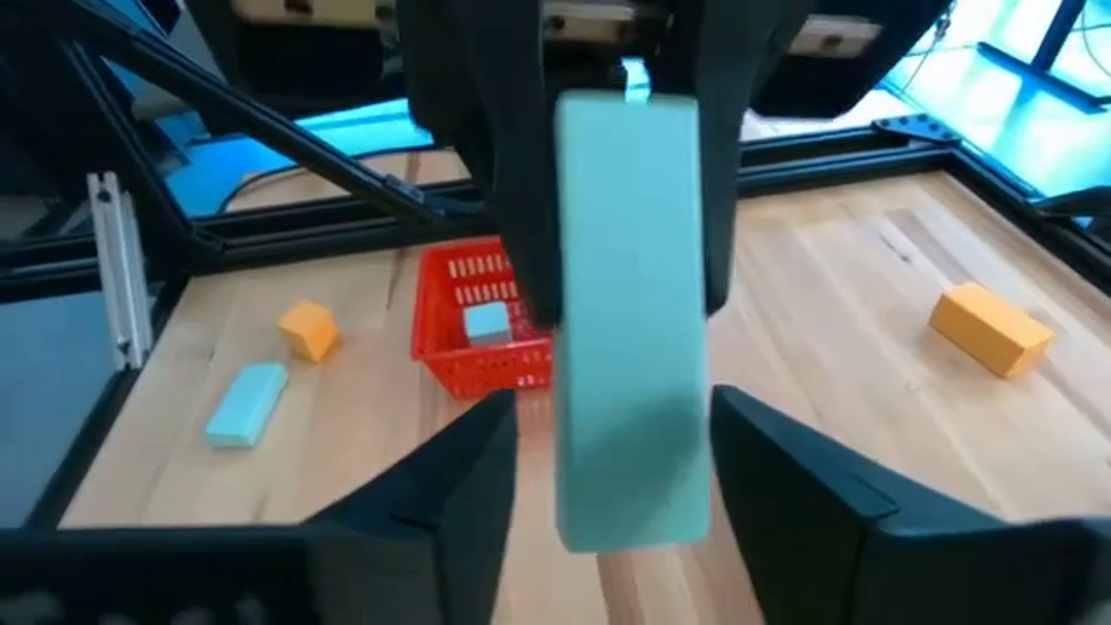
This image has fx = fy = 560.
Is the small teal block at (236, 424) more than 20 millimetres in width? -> yes
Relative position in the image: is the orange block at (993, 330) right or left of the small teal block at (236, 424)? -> right
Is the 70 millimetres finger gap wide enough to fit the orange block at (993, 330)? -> yes
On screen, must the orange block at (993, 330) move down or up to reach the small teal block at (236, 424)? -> down
